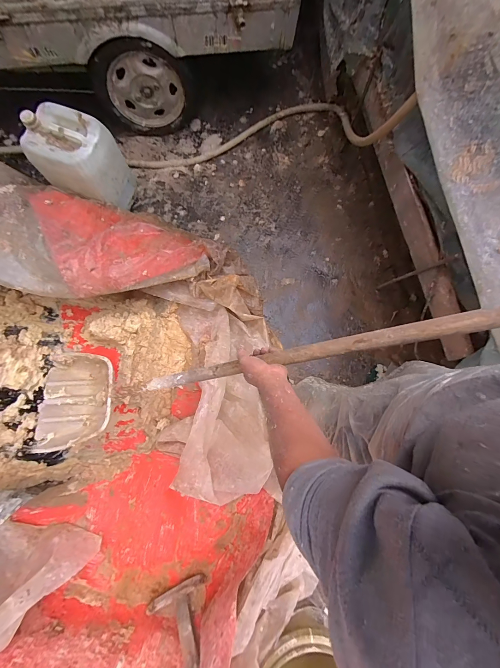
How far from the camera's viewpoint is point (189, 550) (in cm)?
117.0

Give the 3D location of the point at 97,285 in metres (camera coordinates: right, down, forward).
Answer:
(-0.566, -0.181, 1.061)

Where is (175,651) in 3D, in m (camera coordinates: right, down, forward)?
(-0.272, 1.164, 1.050)

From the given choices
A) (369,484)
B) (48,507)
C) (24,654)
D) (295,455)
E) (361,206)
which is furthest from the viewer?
(361,206)

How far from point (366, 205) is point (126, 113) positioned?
4.120 ft

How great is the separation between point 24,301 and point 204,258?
0.84 m

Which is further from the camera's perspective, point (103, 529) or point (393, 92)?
point (103, 529)

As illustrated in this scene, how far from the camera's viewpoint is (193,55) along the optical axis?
1.20m

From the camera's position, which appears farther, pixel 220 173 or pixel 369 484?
pixel 220 173

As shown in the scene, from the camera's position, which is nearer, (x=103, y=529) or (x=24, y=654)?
(x=24, y=654)

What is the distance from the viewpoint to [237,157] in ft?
4.94

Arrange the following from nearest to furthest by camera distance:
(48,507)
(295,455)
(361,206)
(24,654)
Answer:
(295,455) → (24,654) → (48,507) → (361,206)

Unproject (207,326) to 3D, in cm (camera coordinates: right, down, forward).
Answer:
(-18.9, -3.4, 126.8)

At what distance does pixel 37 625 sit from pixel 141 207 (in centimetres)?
169.0

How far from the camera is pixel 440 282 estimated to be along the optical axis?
907 mm

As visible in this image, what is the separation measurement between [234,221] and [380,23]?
87.6 cm

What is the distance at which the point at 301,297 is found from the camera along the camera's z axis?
1.38 m

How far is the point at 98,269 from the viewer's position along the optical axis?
1.05 metres

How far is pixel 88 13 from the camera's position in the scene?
1.01 meters

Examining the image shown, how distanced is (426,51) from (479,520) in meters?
1.07

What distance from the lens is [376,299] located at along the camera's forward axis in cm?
135.1

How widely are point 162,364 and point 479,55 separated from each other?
51.97 inches

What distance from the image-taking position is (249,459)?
96.1 centimetres
